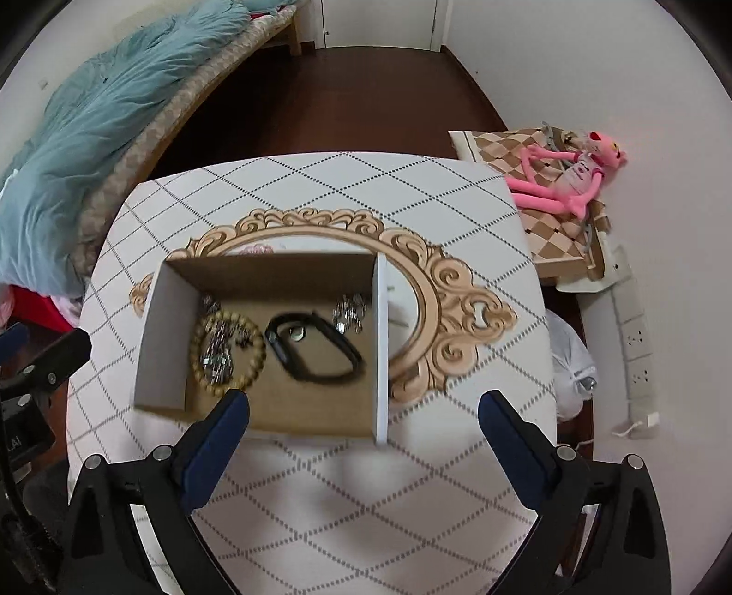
How much farther away does the spot at pixel (309, 199) sit than the spot at pixel (466, 360)? [cm] Return JSON. -> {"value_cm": 6.6}
closer one? the spot at pixel (330, 503) / the spot at pixel (455, 181)
Return JSON. -> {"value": "spot at pixel (330, 503)"}
camera distance: the spot at pixel (318, 360) less than the spot at pixel (357, 71)? Return JSON. -> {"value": true}
Find the depth of the spot at pixel (364, 93). [cm] Return JSON. -> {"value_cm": 117.2}
How long would a straight line from the spot at pixel (466, 360) to the spot at pixel (364, 93) be? [cm] Return JSON. -> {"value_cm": 144.4}
